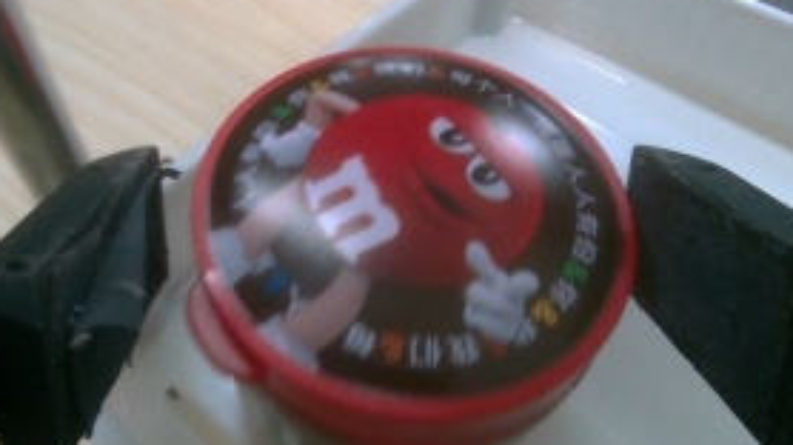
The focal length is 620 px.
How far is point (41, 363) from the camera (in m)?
0.064
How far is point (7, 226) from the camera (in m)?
0.217
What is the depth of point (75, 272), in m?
0.069
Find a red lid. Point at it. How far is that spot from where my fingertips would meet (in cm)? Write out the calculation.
Where the fingertips would meet: at (384, 175), depth ≈ 11.2 cm
Red lid: at (415, 232), depth ≈ 8.1 cm
Forward = object depth - fingertip depth = 8.1 - 11.2 = -3.1 cm
Right of the fingertips ≈ 0.2 cm
Down from the fingertips ≈ 0.6 cm
Distance = √(forward² + right² + down²) = √((-3.1)² + 0.2² + 0.6²) = 3.2 cm
